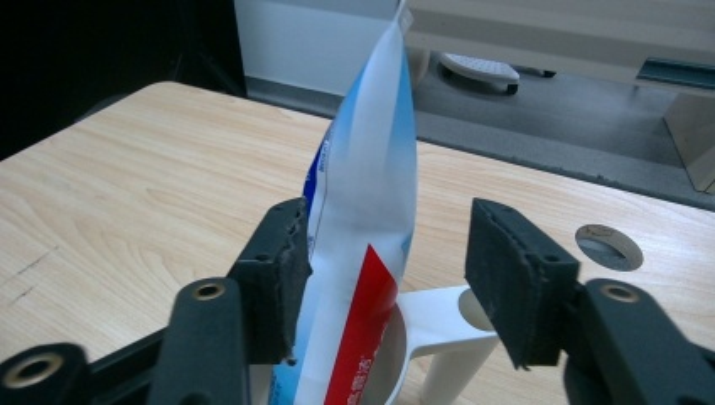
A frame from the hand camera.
Operator: In this picture, how far from the camera is the point at (442, 152)?
Robot: approximately 39.0 centimeters
Operator: The toothpaste tube seen at (366, 228) — depth?
Robot: approximately 9.8 centimeters
Operator: What's the range from the camera to the point at (71, 61)?
Robot: approximately 121.3 centimeters
Operator: Measure the toothpaste tube seen at (366, 228) to the point at (444, 56), straight line.
Robot: approximately 202.3 centimeters
